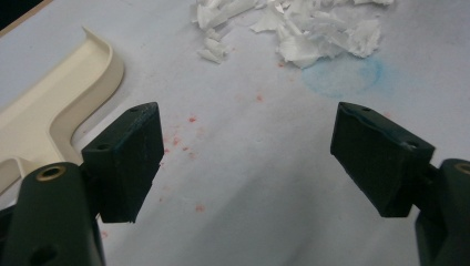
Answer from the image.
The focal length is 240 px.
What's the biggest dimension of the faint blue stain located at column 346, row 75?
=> Around 48 millimeters, longest side.
